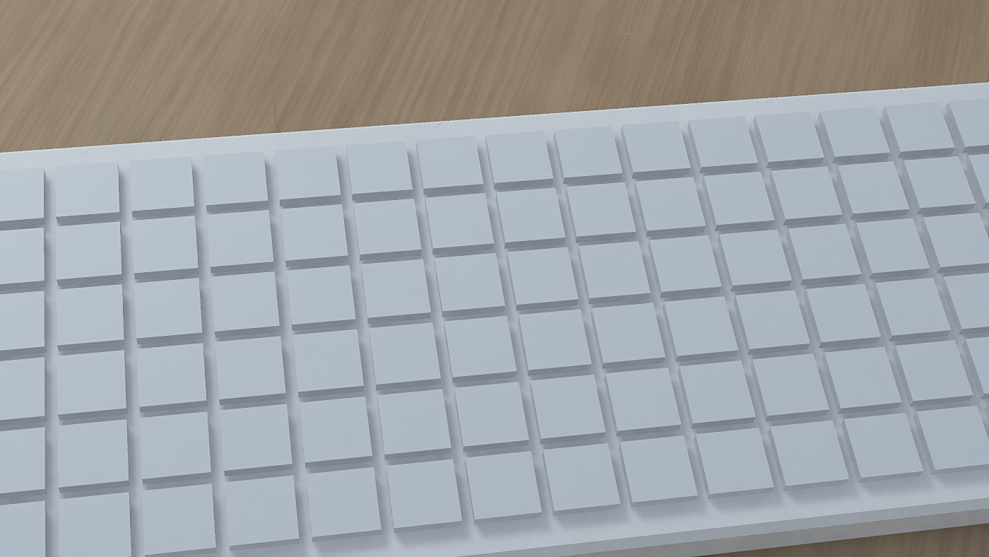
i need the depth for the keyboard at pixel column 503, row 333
Somewhere near 15.8 inches.
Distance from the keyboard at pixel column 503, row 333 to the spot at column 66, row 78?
About 6.0 inches apart.
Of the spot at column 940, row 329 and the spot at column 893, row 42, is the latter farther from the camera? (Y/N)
Y
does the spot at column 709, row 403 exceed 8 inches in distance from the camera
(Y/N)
Y
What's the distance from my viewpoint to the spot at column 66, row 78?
Around 17.9 inches.
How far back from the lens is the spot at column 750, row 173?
Estimated at 17.1 inches.
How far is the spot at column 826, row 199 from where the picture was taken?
The depth is 17.0 inches.
